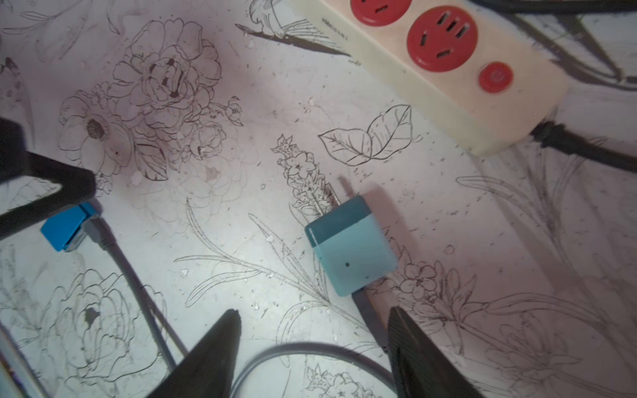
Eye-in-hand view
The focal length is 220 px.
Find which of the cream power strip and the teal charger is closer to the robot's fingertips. the teal charger
